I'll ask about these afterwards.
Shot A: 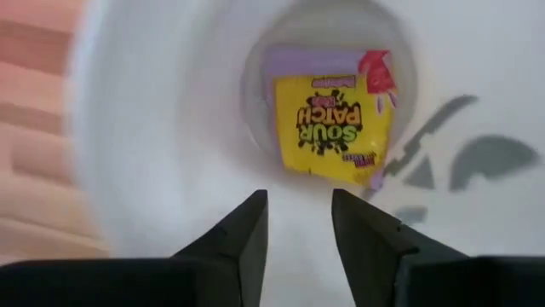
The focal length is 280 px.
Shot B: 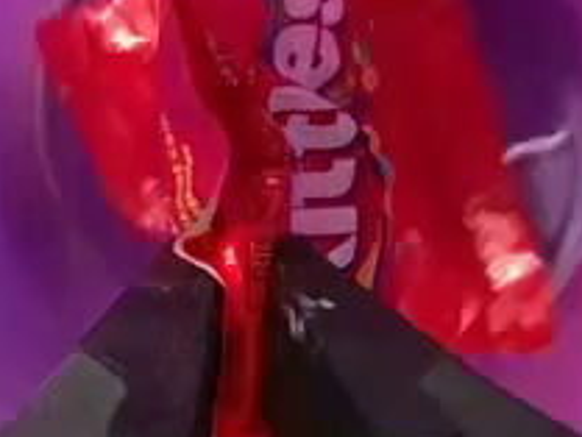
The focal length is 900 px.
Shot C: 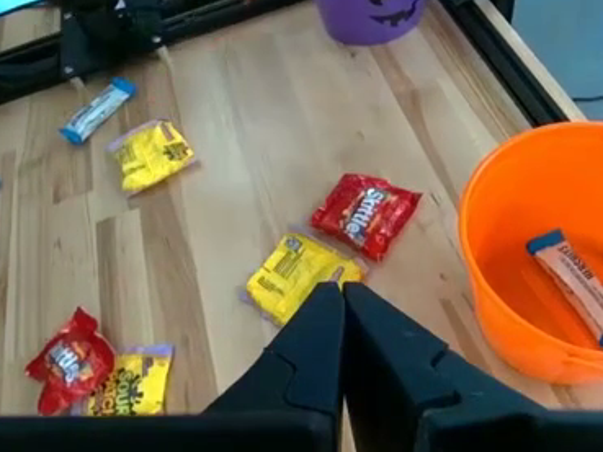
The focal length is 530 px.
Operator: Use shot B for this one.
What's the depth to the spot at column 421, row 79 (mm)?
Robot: Its depth is about 133 millimetres.
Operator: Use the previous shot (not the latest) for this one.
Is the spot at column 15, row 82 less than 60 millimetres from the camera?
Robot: No.
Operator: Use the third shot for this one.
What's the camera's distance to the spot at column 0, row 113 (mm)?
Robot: The depth is 613 millimetres.
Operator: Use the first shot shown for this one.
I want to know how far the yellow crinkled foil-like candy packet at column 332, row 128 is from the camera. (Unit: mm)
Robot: Close to 160 millimetres.
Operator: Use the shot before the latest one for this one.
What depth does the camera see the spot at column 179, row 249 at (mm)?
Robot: Looks like 100 millimetres.
